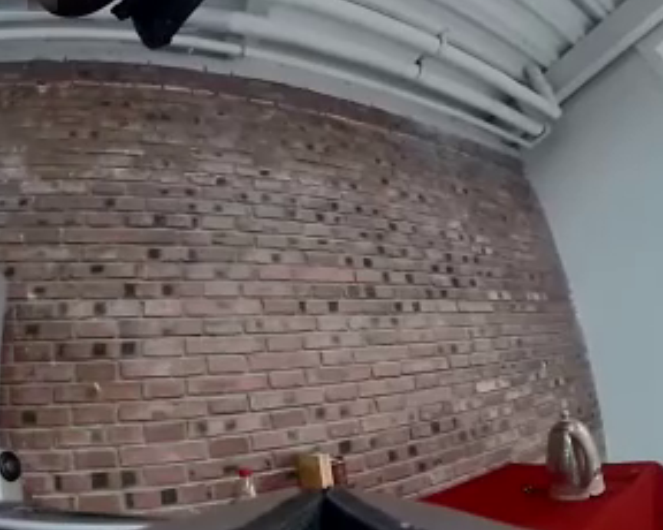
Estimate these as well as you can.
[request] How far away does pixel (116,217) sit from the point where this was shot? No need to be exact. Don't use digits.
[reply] ninety-nine centimetres
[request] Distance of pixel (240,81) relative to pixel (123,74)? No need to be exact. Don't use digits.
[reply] fifty centimetres
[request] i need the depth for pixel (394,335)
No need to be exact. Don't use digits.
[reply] one hundred twenty-three centimetres
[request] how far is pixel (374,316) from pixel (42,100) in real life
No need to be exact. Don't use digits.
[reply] one hundred fifty centimetres
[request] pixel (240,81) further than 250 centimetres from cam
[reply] no
